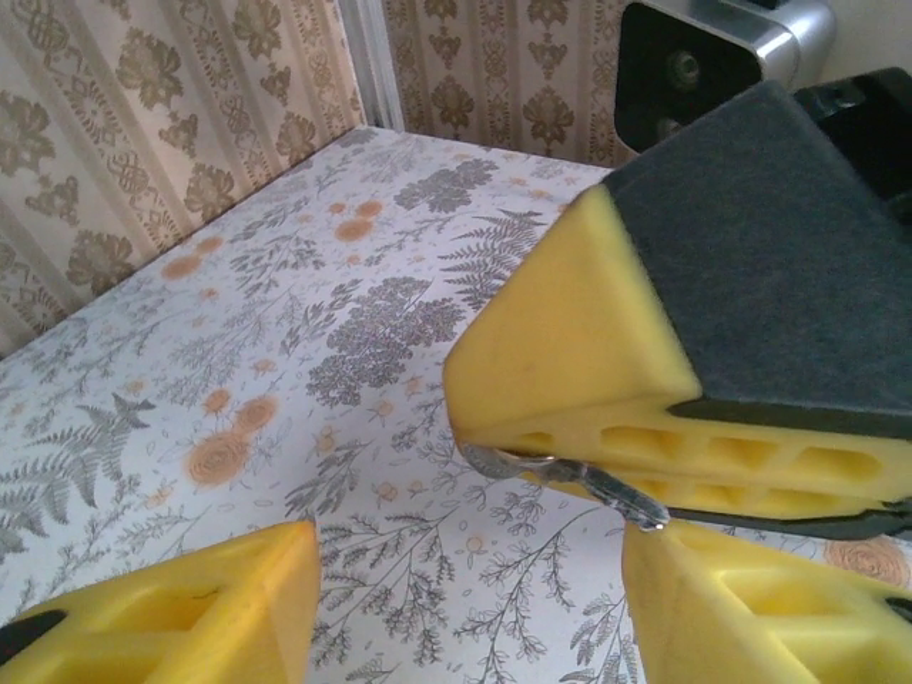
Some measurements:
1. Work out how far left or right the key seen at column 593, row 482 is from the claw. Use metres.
right: 0.018
